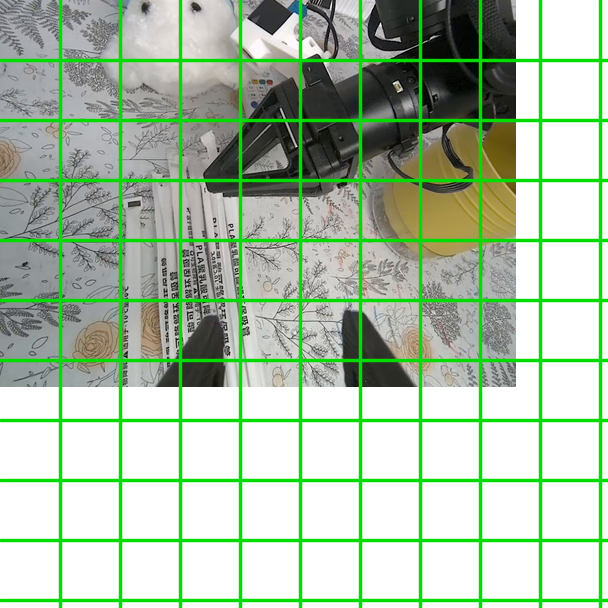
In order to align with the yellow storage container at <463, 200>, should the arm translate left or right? For the yellow storage container at <463, 200>, it's right.
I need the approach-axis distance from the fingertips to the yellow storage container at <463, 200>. Something like 6.5 in.
